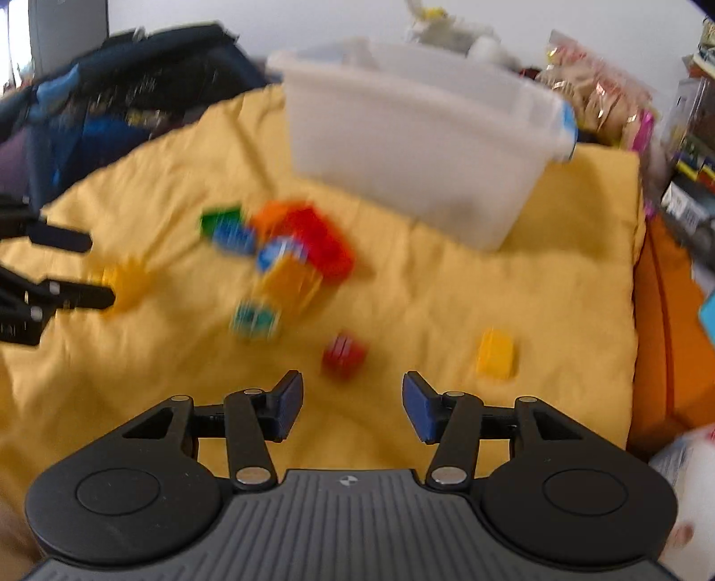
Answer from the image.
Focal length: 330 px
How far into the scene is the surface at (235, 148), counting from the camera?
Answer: 35.3 cm.
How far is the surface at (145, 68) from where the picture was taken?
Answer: 40.7 cm.
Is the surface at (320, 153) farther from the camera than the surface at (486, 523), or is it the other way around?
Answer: The surface at (320, 153).
